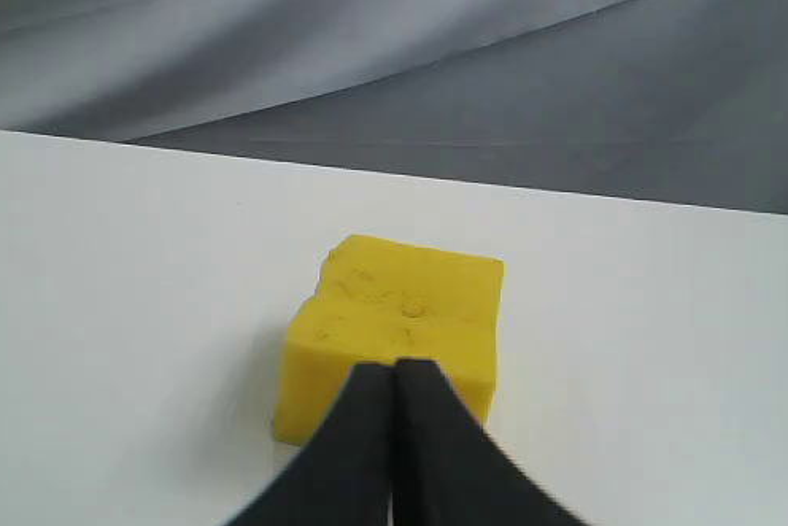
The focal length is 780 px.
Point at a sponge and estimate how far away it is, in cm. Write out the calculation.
Pixel: (391, 301)
Edges: (286, 336), (495, 351)
Span in pixels = √((495 - 286)² + (351 - 336)²) = 210 px
Physical span ≈ 10.0 cm
Distance = focal length × physical span / span in pixels = 780 × 10.0 / 210 = 37.1 cm
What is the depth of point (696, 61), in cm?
106.1
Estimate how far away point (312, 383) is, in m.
0.365
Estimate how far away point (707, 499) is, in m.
0.386
